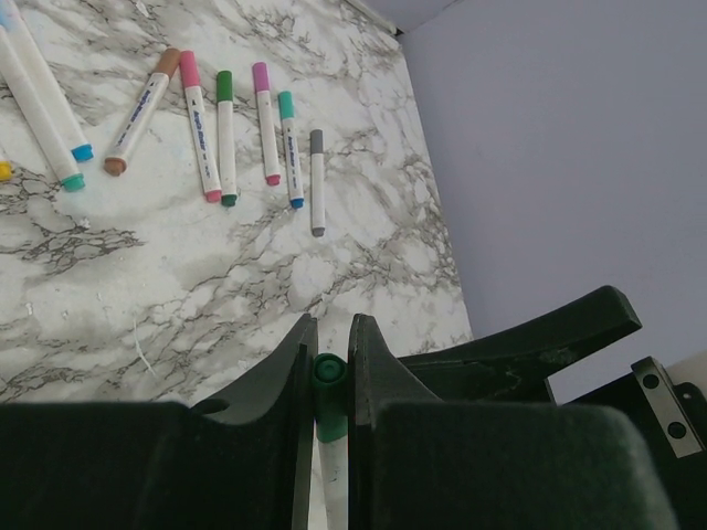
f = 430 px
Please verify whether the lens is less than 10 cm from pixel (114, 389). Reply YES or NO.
NO
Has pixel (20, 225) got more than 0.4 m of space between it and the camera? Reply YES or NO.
NO
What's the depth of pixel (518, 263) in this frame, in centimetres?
72.5 cm
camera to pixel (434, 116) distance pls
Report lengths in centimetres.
78.1 cm
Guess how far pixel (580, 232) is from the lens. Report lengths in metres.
0.674 m
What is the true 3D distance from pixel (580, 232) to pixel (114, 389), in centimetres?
66.0 cm
